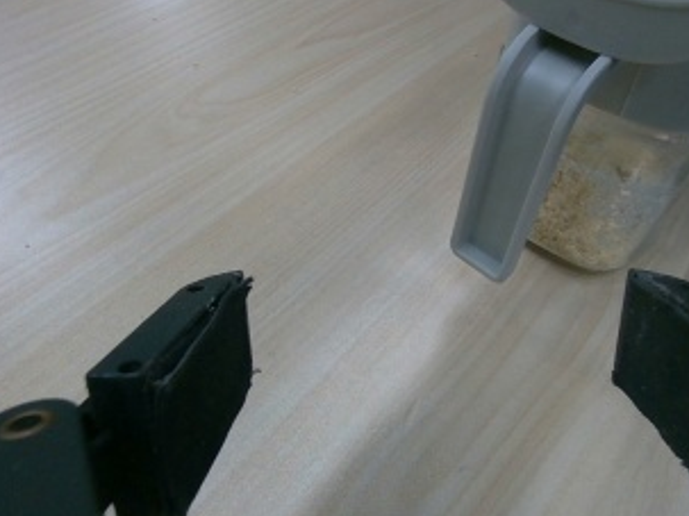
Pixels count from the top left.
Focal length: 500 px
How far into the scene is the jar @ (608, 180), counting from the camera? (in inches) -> Around 5.8in.
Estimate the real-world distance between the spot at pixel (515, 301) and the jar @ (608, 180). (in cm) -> Around 5.3cm.
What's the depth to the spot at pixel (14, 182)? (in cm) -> Around 22.6cm.
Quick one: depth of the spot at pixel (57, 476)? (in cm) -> Around 5.6cm.
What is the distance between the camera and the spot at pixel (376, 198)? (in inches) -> Around 8.3in.
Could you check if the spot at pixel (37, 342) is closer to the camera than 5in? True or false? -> False.
